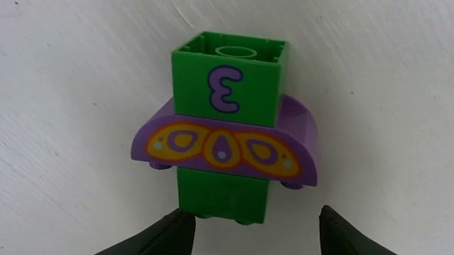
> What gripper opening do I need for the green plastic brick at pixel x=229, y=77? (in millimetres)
33
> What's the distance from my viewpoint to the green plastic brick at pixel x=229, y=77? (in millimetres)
102
